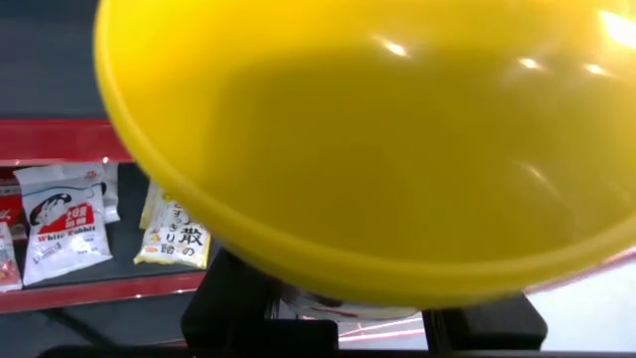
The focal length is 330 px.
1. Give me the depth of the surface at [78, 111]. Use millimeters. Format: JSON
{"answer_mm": 276}
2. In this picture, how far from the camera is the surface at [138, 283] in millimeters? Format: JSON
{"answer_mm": 612}
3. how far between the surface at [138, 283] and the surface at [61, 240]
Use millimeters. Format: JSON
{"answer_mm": 158}
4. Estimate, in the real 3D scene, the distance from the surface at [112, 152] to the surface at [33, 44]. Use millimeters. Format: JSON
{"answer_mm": 150}
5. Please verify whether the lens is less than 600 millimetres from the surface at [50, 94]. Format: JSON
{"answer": true}
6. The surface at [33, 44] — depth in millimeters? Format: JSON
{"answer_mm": 321}
